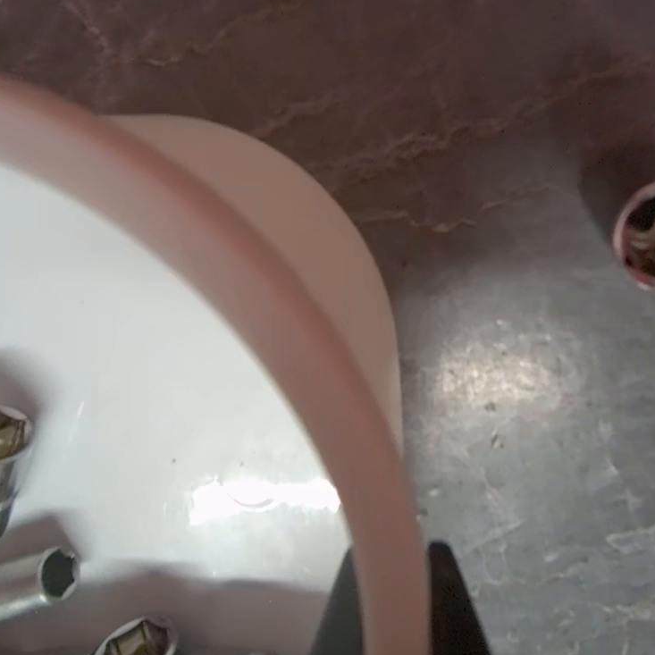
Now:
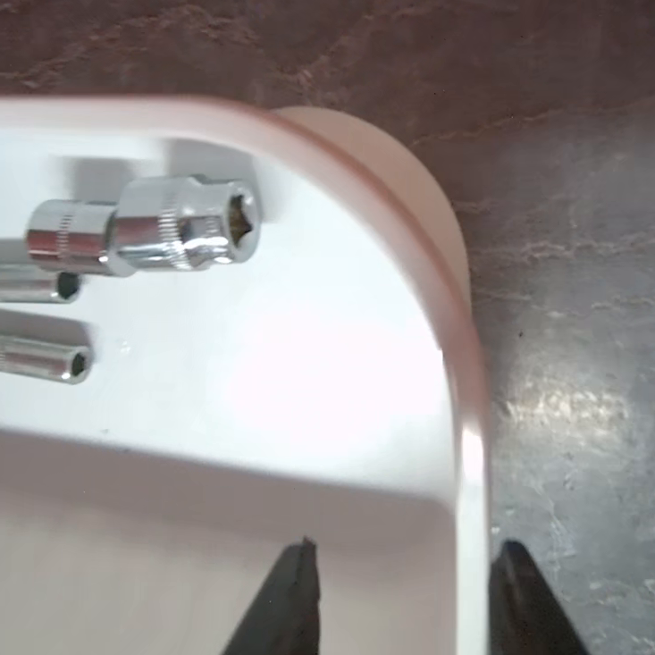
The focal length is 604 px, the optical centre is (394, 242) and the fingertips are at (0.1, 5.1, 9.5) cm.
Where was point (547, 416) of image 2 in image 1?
[455, 361]
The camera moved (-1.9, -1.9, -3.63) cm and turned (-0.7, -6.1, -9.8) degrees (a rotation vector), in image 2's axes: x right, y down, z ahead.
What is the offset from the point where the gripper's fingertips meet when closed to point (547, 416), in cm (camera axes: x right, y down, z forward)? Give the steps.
Same point in image 1: (455, 361)
Lens distortion: small
Corrected for the turn = (455, 361) rotated by (0.7, 6.1, 9.8) degrees = (499, 369)
Shift in x = 499 - 547 = -48 px
Pixels from centre = 499 - 394 = 105 px
Depth = (focal length * move right - pixels from centre * move ahead) / shift = (604 * (-1.9) - 105 * (-3.63)) / (-48) = (-1147.6 - (-381.15)) / (-48) = -766.45 / (-48) = 16.0 cm
Right of the camera ~ 4.1 cm
Down from the camera ~ 4.3 cm
Offset = (right, down, depth) - fingertips = (4.1, 4.3, 16.0) - (0.1, 5.1, 9.5) = (4.0, -0.8, 6.5) cm
Between the fingers? no
